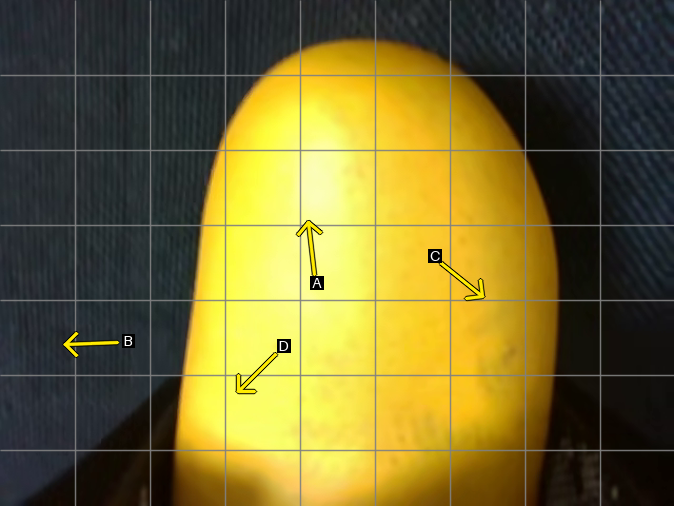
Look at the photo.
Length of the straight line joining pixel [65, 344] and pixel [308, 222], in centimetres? 10.0
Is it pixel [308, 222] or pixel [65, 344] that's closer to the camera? pixel [308, 222]
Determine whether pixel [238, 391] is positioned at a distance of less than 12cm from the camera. yes
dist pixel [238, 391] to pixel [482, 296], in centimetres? 3.1
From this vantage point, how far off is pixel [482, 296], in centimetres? 7.5
